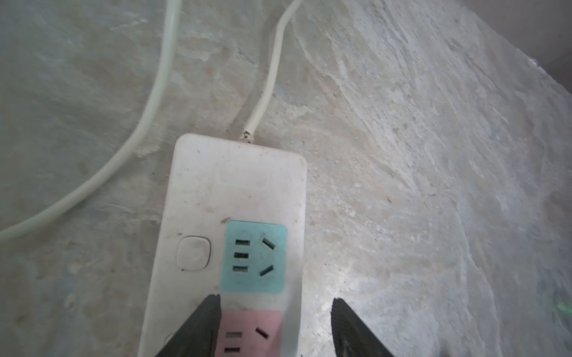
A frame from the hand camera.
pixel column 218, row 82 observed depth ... 15.0 cm
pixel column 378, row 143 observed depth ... 18.2 cm
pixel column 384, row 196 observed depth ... 17.3 cm
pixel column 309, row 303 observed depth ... 13.6 cm
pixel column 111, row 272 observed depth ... 11.1 cm
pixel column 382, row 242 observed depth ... 16.3 cm
